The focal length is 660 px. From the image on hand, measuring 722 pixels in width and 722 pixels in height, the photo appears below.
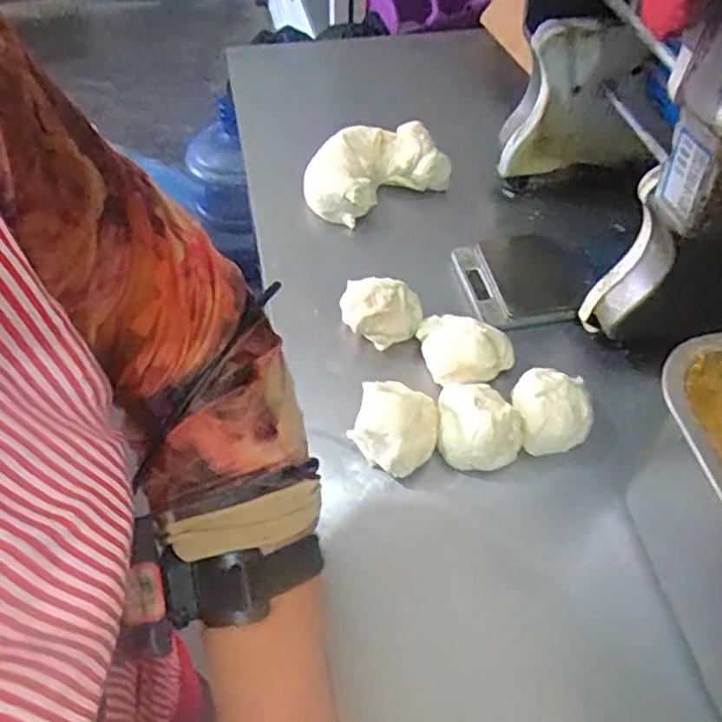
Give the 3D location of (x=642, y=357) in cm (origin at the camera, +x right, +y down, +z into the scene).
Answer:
(25.0, -0.3, 59.0)

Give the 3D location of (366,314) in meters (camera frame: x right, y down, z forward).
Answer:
(0.005, -0.040, 0.575)

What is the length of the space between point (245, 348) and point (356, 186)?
1.208 ft

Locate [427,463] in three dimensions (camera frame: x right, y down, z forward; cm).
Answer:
(5.3, 8.2, 53.1)

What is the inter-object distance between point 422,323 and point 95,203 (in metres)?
0.371

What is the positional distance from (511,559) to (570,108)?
454mm

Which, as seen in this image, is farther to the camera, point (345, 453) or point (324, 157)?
point (324, 157)

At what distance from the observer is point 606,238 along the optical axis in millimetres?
702

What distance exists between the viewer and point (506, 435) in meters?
0.508

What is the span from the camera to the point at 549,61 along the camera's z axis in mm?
595

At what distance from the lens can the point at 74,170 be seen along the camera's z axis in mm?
253

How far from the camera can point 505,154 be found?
27.43 inches

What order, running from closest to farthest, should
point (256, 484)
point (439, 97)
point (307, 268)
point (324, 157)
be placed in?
1. point (256, 484)
2. point (324, 157)
3. point (439, 97)
4. point (307, 268)

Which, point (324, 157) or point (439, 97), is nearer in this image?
point (324, 157)

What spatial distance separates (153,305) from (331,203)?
416 millimetres

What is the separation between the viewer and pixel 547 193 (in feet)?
2.440

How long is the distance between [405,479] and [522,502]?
9.3 cm

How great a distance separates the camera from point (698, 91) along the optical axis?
403 mm

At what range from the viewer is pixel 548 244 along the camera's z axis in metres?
0.730

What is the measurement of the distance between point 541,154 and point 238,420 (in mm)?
523

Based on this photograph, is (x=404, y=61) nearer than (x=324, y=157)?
No

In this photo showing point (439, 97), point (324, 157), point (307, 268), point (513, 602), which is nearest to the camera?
point (513, 602)

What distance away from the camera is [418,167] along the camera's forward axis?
712mm
